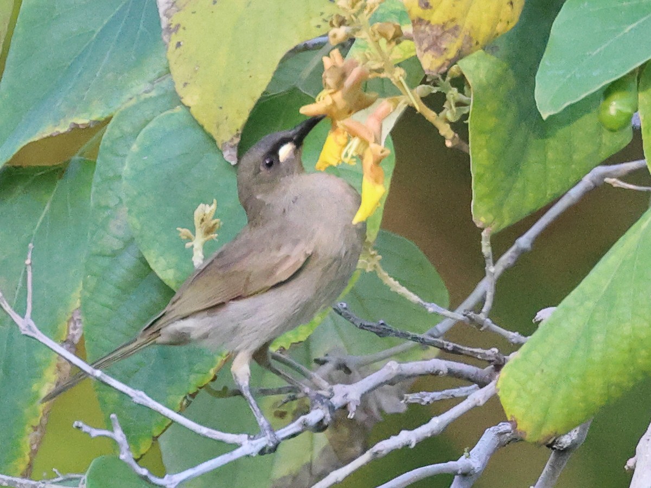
How far away from the viewer does the green leaf at column 131, row 288 sit in m? No need to be exact. Return JSON.
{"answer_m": 0.44}
Can you tell how far the bird is from the camera in m? No need to be exact. Return JSON.
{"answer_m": 0.41}
If I drew a straight line from the flower cluster at column 351, row 129 to the green leaf at column 131, row 288, how long would it be in m? No need to be exact. Return JSON.
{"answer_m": 0.14}
Which of these two is further from the camera: point column 553, row 244, the flower cluster at column 351, row 129? Return JSON.
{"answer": "point column 553, row 244"}
please estimate depth for point column 563, row 239
Give it in m. No need to be exact. Return JSON.
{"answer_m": 0.56}
